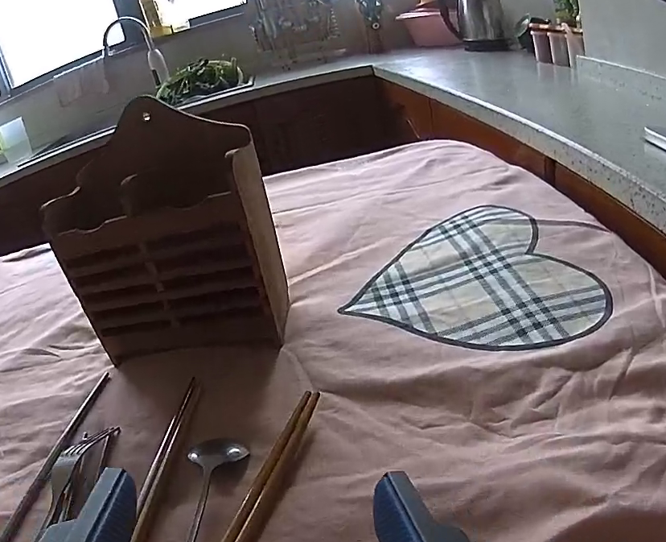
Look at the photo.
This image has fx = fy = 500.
is the camera less than 78 centimetres away from the wooden holder at (173, 257)
True or false?
True.

is the camera less than 30 centimetres away from the chopsticks at (253, 502)
True or false?
True.

is the camera less than 300 centimetres away from the point at (217, 42)
True or false?
True.

is the camera less than 20 centimetres away from the point at (98, 316)
True or false?
False.

is the camera less than 22 centimetres away from the point at (404, 366)
True or false?
False.

is the camera less than 21 centimetres away from the point at (94, 380)
True or false?
False.

Tell me the distance from the viewpoint to the point at (217, 539). [cm] Tell me briefly.
Approximately 20.8 centimetres.

Along the viewing direction, how far away is the point at (182, 395)? [cm] Tell me briefly.
About 31.1 centimetres from the camera.

